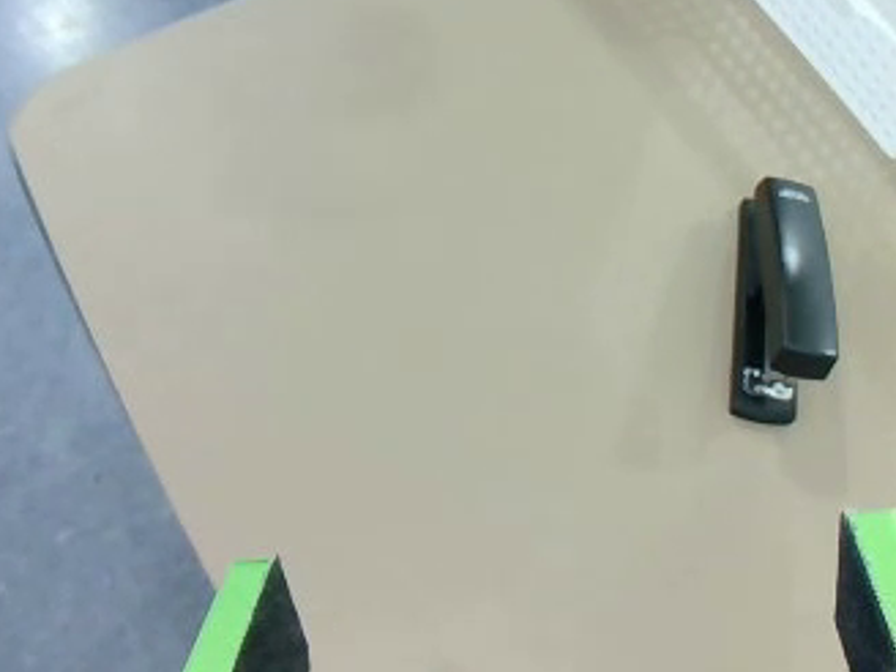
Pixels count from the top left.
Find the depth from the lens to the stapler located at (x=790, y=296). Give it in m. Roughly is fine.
0.43
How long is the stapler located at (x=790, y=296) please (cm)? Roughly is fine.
12
